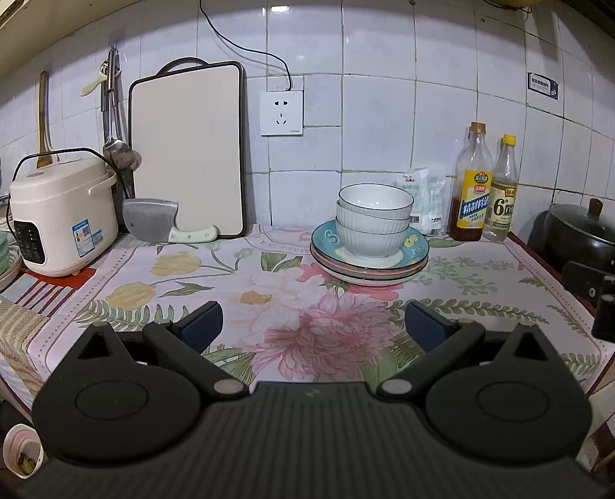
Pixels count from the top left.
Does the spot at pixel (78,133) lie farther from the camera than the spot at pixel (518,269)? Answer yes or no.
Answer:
Yes.
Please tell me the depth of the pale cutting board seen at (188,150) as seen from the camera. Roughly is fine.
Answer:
About 541 mm.
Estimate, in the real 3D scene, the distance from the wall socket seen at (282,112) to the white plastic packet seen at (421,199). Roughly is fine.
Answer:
About 336 mm.
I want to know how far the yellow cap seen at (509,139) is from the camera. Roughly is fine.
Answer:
About 502 mm.
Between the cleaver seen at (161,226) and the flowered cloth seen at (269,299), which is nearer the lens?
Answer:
The flowered cloth.
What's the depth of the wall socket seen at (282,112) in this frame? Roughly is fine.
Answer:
About 540 mm.
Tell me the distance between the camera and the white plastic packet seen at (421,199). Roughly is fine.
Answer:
About 570 mm.
